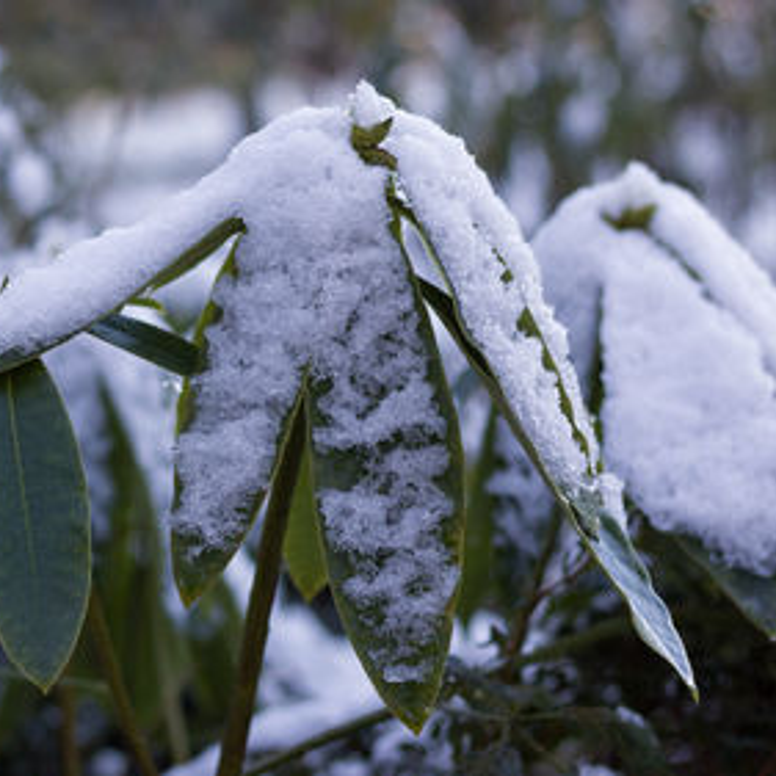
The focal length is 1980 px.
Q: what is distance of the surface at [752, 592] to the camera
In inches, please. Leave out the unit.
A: 20.1
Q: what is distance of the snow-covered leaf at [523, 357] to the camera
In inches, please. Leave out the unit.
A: 17.3
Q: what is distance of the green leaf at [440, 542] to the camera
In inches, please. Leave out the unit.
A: 17.3
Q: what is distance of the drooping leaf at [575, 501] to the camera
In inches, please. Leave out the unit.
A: 17.0
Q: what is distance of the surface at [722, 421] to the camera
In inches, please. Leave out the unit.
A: 21.1
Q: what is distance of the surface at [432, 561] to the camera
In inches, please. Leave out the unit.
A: 17.2
